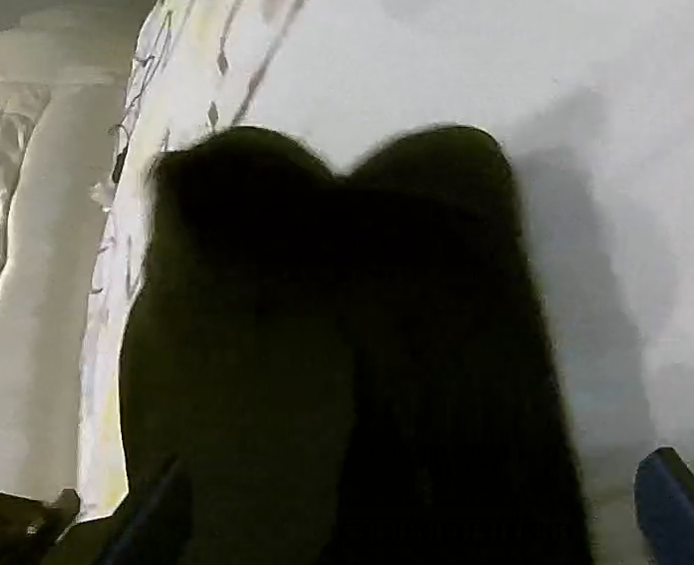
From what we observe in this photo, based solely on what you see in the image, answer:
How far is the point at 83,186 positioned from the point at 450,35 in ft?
4.67

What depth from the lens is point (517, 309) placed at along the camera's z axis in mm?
154

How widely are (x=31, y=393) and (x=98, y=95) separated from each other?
87.2 centimetres

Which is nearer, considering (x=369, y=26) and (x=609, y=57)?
(x=609, y=57)

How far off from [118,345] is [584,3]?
2.985 feet

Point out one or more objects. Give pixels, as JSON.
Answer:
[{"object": "pants", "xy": [375, 403]}]

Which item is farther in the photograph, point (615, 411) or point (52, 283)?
point (52, 283)

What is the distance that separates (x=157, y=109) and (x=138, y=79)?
54.8 cm

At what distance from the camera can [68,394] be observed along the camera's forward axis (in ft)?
3.99

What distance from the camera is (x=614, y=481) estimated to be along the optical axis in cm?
12.6

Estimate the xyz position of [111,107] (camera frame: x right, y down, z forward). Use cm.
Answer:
(-67.0, -48.8, 159.5)

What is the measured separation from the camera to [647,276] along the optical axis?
0.13 meters

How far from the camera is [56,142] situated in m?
1.50

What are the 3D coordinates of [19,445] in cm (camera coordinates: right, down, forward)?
(-69.3, 33.2, 112.5)

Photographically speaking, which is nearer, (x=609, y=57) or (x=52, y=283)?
(x=609, y=57)

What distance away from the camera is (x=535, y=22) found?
182mm

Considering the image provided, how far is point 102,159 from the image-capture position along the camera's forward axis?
1.50 meters

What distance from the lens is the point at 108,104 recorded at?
5.257 feet
